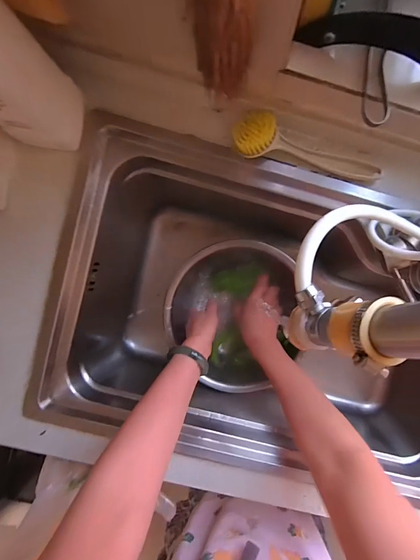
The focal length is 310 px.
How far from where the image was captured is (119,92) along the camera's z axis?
18.31 inches

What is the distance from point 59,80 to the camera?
1.286 ft

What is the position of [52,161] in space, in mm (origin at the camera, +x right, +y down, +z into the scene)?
(-228, -171, 498)

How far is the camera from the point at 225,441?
1.498ft

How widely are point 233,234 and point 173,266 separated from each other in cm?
15.3

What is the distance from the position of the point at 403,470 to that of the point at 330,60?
0.592m

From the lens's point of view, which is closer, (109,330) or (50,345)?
(50,345)

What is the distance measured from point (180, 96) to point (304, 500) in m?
0.642

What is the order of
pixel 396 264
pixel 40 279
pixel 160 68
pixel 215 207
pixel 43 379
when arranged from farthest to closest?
pixel 215 207, pixel 40 279, pixel 43 379, pixel 160 68, pixel 396 264

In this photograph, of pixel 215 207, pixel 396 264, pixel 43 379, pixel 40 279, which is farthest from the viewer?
pixel 215 207

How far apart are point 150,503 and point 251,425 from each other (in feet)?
0.699

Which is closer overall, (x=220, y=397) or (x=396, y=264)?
(x=396, y=264)

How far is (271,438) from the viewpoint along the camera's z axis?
1.518ft

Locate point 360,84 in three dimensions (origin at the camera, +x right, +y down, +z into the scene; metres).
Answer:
(0.168, -0.214, 0.342)

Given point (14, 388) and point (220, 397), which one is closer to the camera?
point (14, 388)

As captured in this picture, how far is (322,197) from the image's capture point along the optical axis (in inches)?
17.95

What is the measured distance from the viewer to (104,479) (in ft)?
0.987

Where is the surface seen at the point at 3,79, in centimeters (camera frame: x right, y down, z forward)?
(-18.9, -18.4, 32.7)

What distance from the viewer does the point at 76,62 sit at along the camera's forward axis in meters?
0.423

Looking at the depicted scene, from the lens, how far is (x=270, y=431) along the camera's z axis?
470 mm

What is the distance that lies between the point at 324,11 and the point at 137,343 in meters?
0.585

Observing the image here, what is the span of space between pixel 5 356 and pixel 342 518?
49.5 cm

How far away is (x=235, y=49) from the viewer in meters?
0.285
